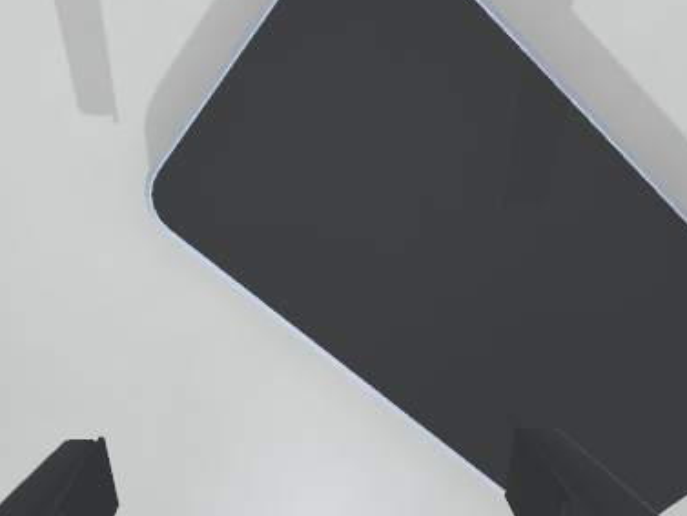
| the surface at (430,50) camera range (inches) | 4.2 |
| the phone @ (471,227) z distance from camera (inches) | 4.6 |
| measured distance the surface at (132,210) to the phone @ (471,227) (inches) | 2.9 |
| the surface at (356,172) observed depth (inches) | 4.4 |
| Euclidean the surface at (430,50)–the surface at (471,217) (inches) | 1.3 |
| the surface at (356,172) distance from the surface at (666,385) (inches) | 3.5 |
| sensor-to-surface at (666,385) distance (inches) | 5.1 |
